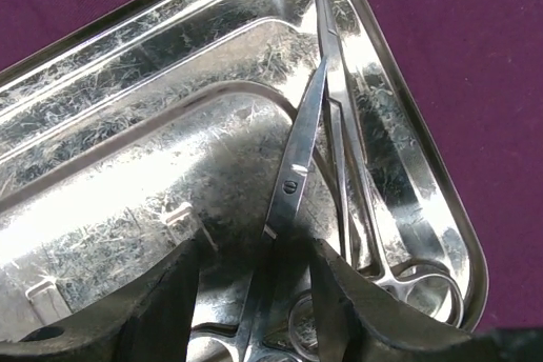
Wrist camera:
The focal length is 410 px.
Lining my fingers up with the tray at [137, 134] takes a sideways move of 4.1 centimeters to the left.
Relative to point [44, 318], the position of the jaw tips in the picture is higher.
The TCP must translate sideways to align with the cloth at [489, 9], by 8.4 centimeters to the right.
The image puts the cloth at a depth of 14.5 centimeters.
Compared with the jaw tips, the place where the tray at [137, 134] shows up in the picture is higher.
